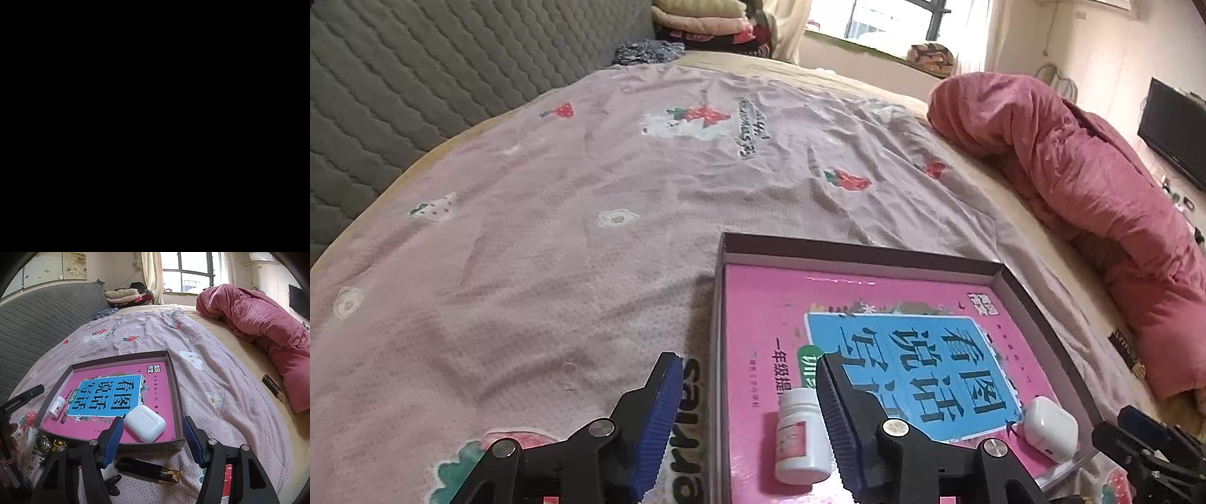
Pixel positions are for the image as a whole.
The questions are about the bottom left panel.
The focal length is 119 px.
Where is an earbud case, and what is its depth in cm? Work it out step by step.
Pixel: (145, 423)
Opposite edges: (135, 435), (153, 411)
Size in the image = √((153 − 135)² + (435 − 411)²) = 30 px
True size ≈ 4.3 cm
Distance = focal length × true size ÷ size in the image = 119 × 4.3 ÷ 30 = 17.1 cm
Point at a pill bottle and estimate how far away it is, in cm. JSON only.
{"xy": [57, 405], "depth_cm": 19.2}
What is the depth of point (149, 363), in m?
0.304
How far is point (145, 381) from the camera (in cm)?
25.8
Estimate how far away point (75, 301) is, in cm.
75.2
